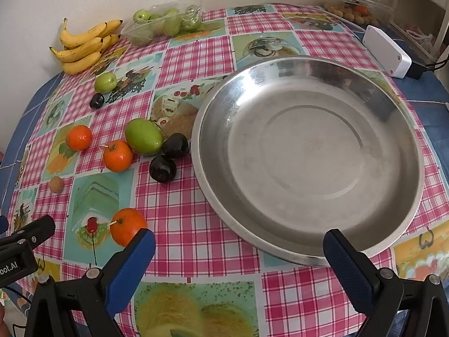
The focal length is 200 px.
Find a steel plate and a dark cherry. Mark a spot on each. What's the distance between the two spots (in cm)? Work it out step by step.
Steel plate: pixel (301, 150), depth ≈ 19.7 cm
Dark cherry: pixel (163, 169), depth ≈ 18.3 cm
Offset across the image ≈ 13.8 cm
Depth offset = 19.7 − 18.3 = 1.4 cm
Distance = √(offset across the image² + depth offset²) = √(13.8² + 1.4²) = 13.9 cm
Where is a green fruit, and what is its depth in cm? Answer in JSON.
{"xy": [143, 136], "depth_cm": 19.2}
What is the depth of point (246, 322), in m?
0.13
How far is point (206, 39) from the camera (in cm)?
31.4
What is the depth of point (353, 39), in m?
0.29
